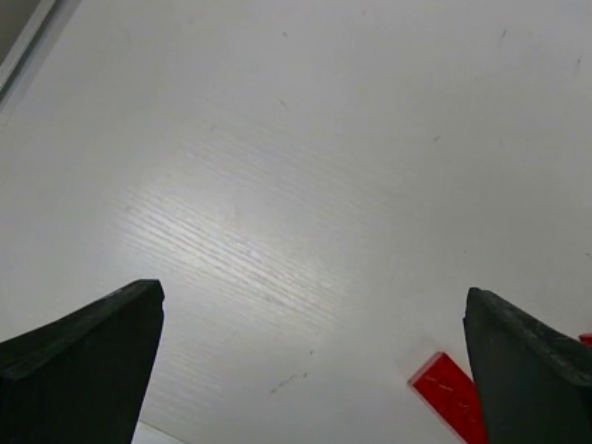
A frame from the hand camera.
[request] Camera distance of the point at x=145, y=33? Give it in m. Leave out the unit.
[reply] 0.431
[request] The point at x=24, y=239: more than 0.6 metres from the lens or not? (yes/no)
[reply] no
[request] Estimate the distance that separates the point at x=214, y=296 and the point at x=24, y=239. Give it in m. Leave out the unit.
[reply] 0.138
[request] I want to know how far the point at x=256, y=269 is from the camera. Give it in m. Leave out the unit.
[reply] 0.396
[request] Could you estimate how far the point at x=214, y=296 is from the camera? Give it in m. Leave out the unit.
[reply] 0.392
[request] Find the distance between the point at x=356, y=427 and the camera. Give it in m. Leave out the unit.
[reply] 0.375
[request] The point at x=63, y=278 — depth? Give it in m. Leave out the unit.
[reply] 0.395
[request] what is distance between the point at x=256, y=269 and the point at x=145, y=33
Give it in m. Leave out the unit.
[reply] 0.198
